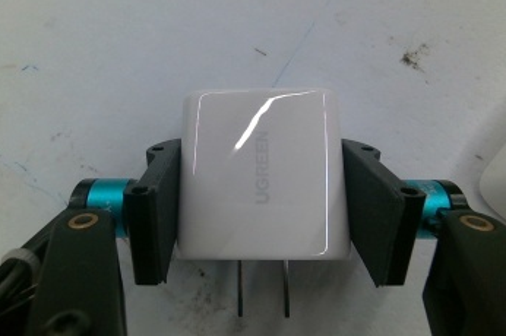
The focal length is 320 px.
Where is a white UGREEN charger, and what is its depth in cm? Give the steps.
Position in the image: (263, 208)
Edges: (263, 89), (263, 259)
Size in the image = 259 - 89 = 170 px
Actual size ≈ 4.4 cm
Distance from the camera = focal length * actual size / size in the image = 320 * 4.4 / 170 = 8.3 cm
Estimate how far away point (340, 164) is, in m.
0.081
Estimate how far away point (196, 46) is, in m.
0.131
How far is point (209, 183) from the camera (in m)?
0.079
